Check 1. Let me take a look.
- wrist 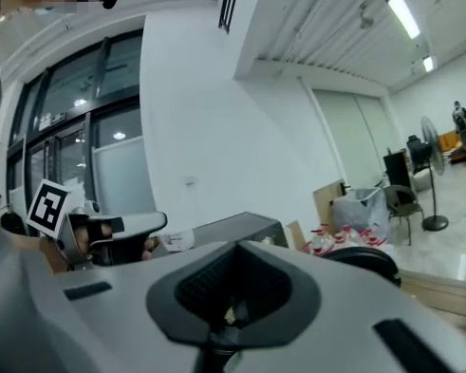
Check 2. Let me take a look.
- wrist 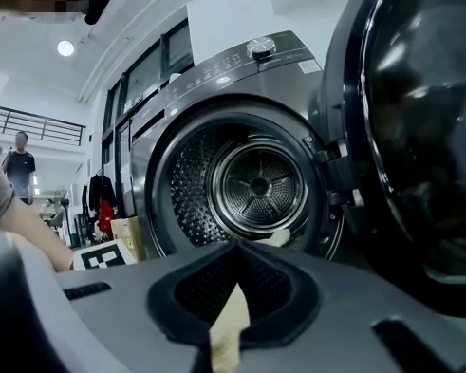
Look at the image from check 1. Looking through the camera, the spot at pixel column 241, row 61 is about 124 centimeters away.
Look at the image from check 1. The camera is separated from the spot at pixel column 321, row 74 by 179 centimeters.
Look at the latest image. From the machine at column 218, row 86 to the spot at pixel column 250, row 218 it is 65 centimeters.
